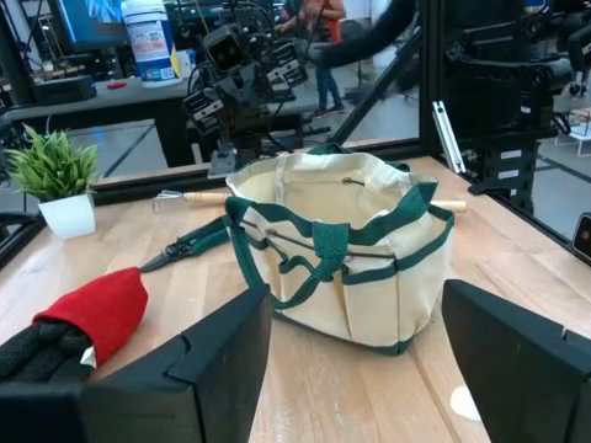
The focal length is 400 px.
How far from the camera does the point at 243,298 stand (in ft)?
0.312

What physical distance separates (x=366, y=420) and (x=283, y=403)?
0.066 meters

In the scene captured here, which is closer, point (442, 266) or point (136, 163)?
point (442, 266)

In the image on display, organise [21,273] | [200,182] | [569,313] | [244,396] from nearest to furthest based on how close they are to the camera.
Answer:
1. [244,396]
2. [569,313]
3. [21,273]
4. [200,182]

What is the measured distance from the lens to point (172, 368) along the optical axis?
0.207 feet

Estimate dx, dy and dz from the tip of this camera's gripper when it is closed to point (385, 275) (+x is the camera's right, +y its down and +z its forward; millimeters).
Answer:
(49, 18, 173)

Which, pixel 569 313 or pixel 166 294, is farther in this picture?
pixel 166 294

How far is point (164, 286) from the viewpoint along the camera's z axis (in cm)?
48.8

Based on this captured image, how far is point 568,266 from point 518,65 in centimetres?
49.2

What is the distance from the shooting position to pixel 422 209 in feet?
0.934

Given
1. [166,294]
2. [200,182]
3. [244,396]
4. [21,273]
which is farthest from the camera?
[200,182]

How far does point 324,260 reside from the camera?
10.00 inches

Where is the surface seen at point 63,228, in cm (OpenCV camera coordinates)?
(-35.8, 1.0, 63.3)

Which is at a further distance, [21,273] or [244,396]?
[21,273]

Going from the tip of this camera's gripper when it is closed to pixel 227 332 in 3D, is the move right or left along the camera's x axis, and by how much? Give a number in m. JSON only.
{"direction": "left", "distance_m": 0.029}

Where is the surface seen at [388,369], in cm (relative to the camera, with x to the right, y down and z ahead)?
(7.8, 12.3, 32.6)

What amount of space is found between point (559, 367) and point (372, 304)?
241mm

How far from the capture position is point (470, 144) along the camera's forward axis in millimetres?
798

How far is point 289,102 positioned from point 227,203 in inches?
34.08

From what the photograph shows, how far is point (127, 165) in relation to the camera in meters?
3.463

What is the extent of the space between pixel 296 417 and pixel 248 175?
209 mm

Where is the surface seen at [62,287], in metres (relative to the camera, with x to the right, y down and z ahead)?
(-0.294, 0.083, 0.516)

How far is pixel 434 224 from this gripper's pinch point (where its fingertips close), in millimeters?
216

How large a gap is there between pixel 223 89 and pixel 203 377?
54.3 cm

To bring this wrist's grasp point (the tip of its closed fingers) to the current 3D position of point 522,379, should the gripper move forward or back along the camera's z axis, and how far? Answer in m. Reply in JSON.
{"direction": "back", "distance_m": 0.040}

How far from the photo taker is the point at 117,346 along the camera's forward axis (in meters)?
0.386

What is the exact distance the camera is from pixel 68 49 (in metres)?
0.933
